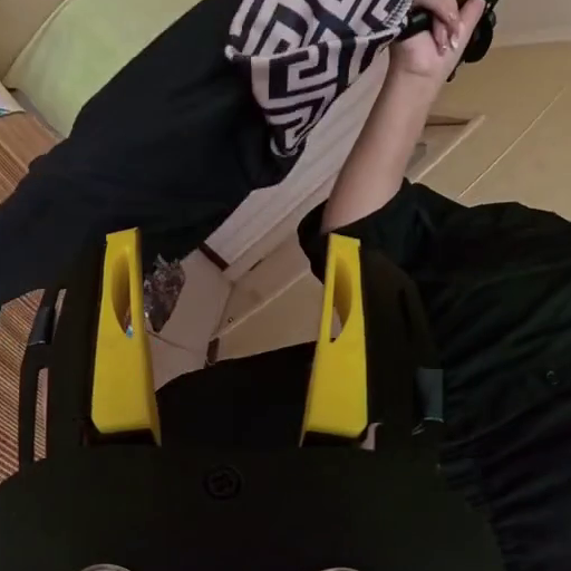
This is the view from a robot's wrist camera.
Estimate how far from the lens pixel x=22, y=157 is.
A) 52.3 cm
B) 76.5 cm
B) 76.5 cm
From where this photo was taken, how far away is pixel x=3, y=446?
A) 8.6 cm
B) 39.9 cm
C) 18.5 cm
B) 39.9 cm
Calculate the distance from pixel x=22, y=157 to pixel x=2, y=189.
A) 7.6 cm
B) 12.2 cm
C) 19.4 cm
C) 19.4 cm
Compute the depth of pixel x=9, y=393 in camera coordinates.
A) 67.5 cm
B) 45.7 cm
B) 45.7 cm
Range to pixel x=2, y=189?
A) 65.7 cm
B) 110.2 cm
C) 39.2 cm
A) 65.7 cm
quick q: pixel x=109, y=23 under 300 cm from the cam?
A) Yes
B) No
A) Yes
